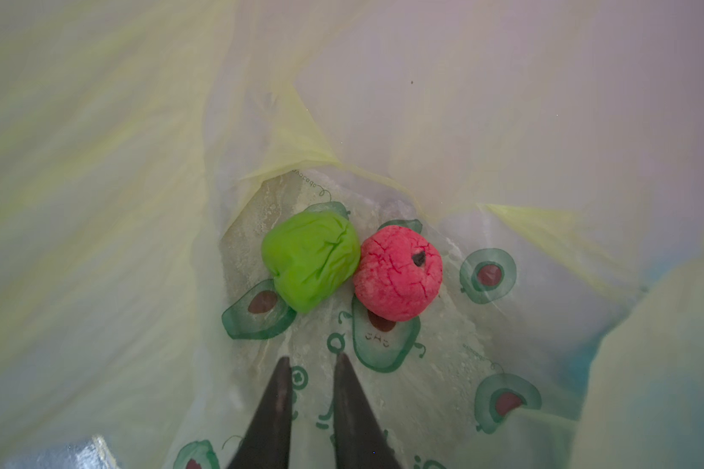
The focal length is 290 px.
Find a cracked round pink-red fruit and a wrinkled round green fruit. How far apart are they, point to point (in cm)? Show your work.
Cracked round pink-red fruit: at (398, 274), depth ≈ 21.0 cm
Wrinkled round green fruit: at (310, 248), depth ≈ 20.3 cm
Offset in the image plane ≈ 6.7 cm
Depth offset = 21.0 - 20.3 = 0.7 cm
Total distance = √(offset in the image plane² + depth offset²) = √(6.7² + 0.7²) = 6.7 cm
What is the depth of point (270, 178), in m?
0.30
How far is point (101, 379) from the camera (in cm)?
20.0
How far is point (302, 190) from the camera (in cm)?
30.0
